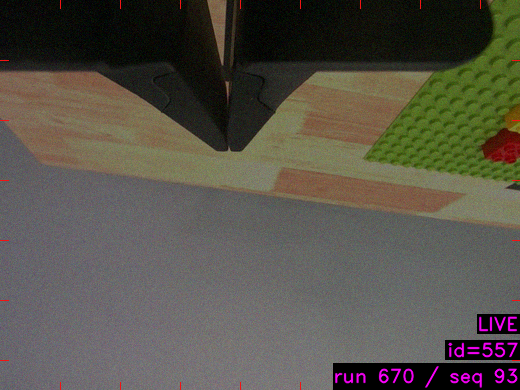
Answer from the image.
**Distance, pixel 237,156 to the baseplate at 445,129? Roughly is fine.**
About 0.25m

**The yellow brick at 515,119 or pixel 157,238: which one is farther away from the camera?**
Pixel 157,238

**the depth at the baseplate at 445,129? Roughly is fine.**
About 0.35m

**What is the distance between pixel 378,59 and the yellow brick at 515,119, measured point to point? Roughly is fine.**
About 0.37m

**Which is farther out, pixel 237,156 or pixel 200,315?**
Pixel 200,315

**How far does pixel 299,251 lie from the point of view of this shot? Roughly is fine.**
About 1.02m

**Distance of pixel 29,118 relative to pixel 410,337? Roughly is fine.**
About 1.06m

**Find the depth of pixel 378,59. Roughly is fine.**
About 0.03m

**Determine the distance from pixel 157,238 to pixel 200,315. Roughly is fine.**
About 0.26m

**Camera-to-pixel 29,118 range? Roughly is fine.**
About 0.40m

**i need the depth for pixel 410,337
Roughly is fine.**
About 0.95m

